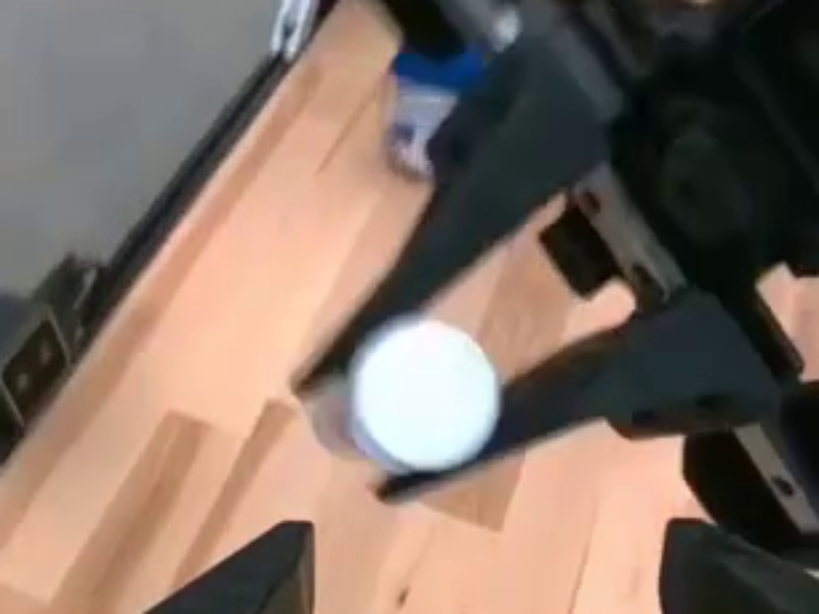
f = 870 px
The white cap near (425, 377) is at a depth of 0.152 m.
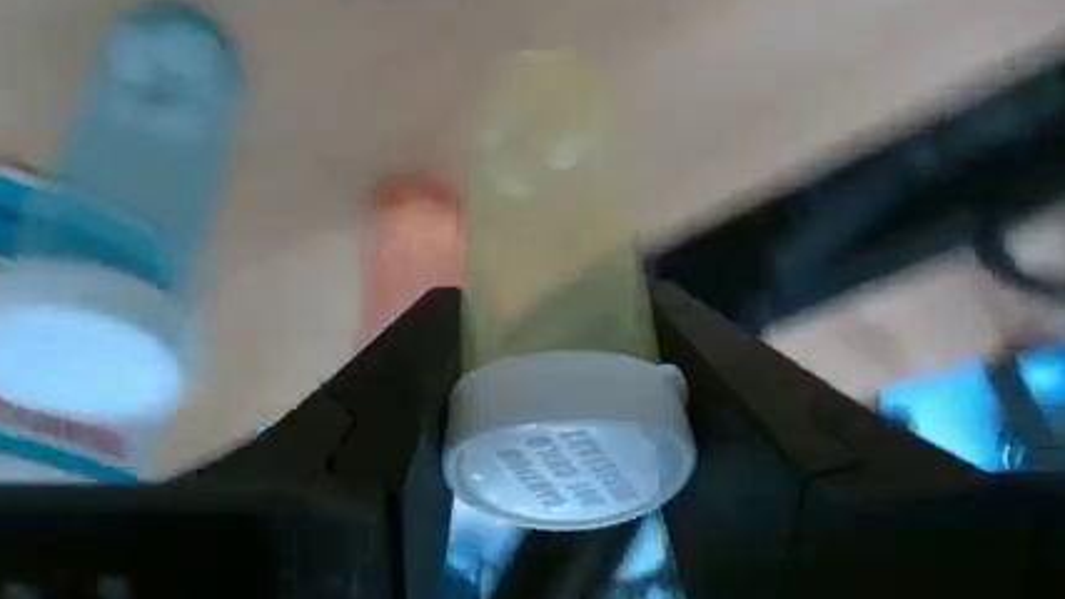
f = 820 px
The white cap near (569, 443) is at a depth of 0.081 m.
